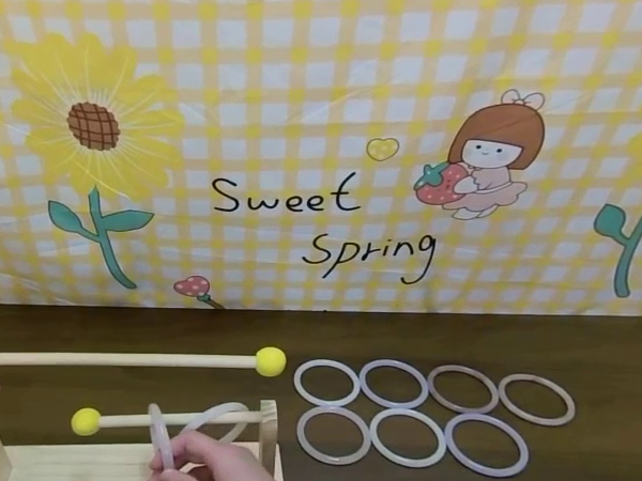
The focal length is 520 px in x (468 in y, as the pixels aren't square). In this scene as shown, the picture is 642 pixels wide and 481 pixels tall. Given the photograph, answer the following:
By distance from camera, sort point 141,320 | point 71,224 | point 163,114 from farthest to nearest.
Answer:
1. point 141,320
2. point 71,224
3. point 163,114

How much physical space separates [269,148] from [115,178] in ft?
0.574

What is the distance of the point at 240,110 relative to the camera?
1.620 feet

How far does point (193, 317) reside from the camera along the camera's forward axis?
0.704 metres

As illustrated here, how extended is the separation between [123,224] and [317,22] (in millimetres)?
323

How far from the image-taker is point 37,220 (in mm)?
573

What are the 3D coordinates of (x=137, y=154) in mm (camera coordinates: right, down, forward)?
(-190, -100, 522)

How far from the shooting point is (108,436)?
0.517 m

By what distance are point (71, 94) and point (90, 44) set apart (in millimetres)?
61

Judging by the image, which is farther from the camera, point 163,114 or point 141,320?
point 141,320

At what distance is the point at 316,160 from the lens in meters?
0.548

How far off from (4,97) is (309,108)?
1.033 ft

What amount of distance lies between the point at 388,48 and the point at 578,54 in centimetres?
17.6

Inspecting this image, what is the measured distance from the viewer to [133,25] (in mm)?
437

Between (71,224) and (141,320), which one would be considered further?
(141,320)

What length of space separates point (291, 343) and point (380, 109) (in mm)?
327

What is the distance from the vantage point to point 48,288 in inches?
25.50

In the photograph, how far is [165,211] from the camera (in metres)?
0.571

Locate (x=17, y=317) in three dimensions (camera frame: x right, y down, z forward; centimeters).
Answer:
(-42.5, 12.1, 67.0)

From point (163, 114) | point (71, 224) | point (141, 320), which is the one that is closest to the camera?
point (163, 114)

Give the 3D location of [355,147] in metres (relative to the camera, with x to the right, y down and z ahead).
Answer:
(0.032, -0.103, 0.544)

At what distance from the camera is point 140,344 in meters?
0.603
